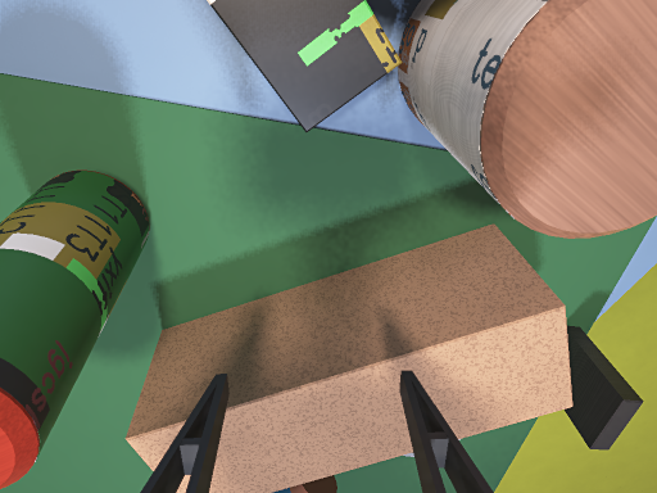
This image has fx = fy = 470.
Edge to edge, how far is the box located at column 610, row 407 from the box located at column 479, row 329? 42 mm
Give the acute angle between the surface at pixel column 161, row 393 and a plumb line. 0 degrees
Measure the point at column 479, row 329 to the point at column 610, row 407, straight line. 118 mm
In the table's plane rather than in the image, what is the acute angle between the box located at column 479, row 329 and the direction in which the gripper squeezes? 18 degrees
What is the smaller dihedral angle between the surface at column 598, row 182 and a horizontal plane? 0 degrees
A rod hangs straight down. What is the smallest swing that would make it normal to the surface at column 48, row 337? 90 degrees
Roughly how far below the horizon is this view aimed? 60 degrees
